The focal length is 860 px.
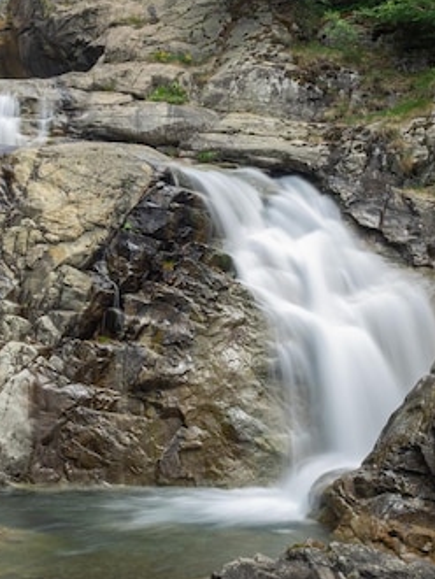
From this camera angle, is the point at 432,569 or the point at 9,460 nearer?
the point at 432,569

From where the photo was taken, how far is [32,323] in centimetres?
1621

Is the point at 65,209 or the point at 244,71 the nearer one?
the point at 65,209

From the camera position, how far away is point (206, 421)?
15.7 m

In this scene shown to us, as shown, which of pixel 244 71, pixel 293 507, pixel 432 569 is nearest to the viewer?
pixel 432 569

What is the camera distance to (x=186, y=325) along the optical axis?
16674mm

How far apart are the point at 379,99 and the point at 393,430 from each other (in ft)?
42.6

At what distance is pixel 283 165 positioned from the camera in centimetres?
2103

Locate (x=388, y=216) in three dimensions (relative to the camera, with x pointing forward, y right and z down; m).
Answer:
(19.64, 3.88, -1.67)

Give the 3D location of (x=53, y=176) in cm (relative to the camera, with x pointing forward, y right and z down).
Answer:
(1798, -348, -240)

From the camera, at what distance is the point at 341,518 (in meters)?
12.3

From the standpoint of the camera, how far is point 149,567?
10.8 metres

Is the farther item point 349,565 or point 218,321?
point 218,321

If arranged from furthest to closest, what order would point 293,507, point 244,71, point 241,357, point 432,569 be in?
point 244,71, point 241,357, point 293,507, point 432,569

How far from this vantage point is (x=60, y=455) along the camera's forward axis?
49.9 feet

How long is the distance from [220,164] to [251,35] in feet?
22.1

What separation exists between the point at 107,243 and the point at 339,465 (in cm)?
623

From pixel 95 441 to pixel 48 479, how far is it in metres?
1.04

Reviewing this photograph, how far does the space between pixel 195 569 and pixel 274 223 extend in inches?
383

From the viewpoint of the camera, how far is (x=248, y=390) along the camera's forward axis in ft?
52.7

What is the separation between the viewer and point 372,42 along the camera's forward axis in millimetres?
25191

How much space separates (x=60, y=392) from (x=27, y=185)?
4710 mm

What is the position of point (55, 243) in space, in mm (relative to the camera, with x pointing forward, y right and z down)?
(16970, -3234, -926)
